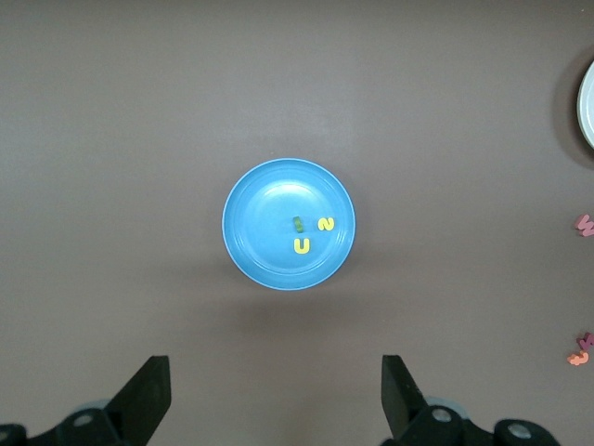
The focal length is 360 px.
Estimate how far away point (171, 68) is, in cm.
52.5
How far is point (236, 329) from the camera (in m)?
0.573
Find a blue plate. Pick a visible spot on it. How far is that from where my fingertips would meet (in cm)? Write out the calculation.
Where the fingertips would meet: pixel (277, 363), depth ≈ 16.4 cm
Blue plate: pixel (290, 213), depth ≈ 55.0 cm
Forward = object depth − fingertip depth = 55.0 − 16.4 = 38.6 cm
Right of the fingertips ≈ -0.5 cm
Down from the fingertips ≈ -8.3 cm
Straight-line distance = √(forward² + right² + down²) = √(38.6² + (-0.5)² + (-8.3)²) = 39.5 cm
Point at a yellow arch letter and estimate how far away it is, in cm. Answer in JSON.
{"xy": [300, 250], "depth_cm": 55.2}
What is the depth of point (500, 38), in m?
0.530
